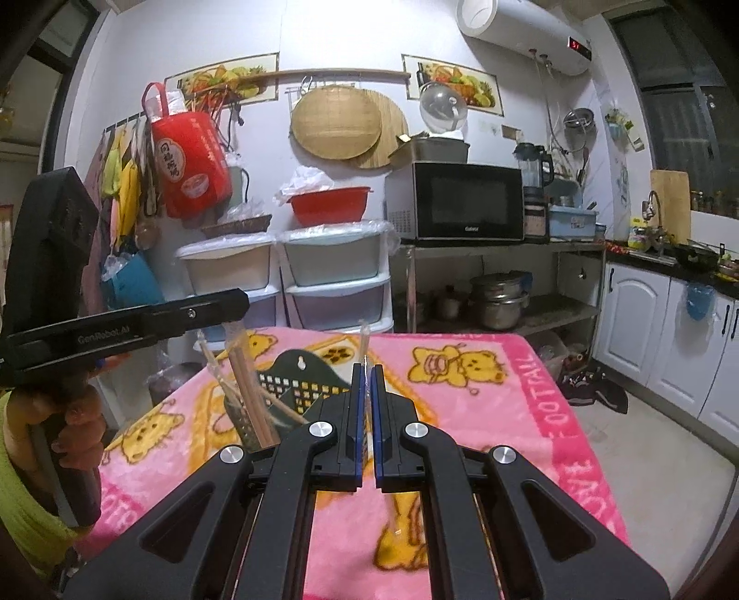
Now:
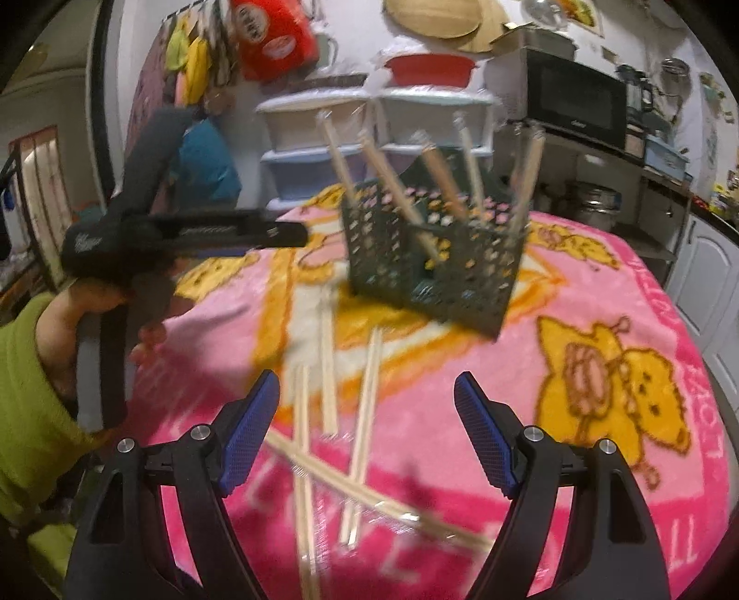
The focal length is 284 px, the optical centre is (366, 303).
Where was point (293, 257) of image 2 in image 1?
[209, 420]
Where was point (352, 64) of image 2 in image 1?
[258, 203]
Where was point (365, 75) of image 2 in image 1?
[269, 216]
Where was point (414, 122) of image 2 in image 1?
[313, 264]
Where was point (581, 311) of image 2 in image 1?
hidden
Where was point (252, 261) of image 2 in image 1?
[179, 423]
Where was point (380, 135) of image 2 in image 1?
[285, 277]
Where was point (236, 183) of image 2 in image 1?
hidden
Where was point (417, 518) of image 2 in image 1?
out of view
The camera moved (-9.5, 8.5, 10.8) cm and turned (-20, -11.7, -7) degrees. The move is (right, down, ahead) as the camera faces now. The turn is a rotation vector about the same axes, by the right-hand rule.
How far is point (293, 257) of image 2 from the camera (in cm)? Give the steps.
In image 1: (209, 420)
Lens distortion: too large to triangulate
Depth by eye ≈ 41.4 cm
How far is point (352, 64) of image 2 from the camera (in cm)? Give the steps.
In image 1: (258, 203)
Lens distortion: too large to triangulate
Depth by eye ≈ 63.1 cm
